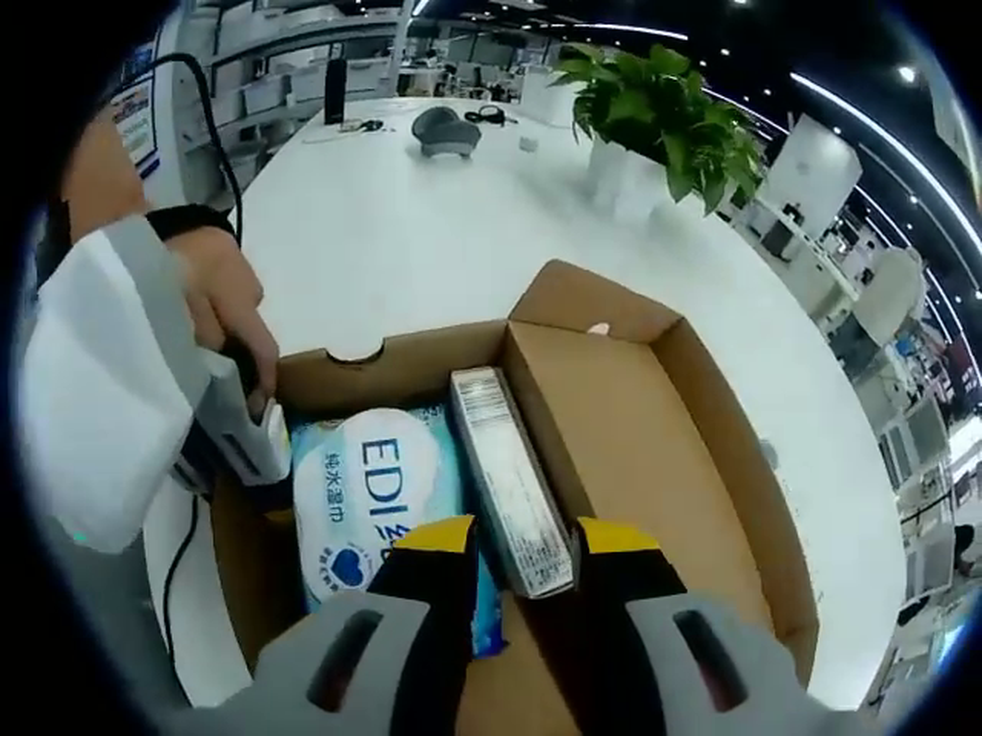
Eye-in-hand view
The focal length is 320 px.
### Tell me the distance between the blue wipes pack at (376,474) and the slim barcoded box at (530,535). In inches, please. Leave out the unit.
2.8

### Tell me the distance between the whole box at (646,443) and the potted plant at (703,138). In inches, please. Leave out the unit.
17.7

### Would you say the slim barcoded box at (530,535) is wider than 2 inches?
No.

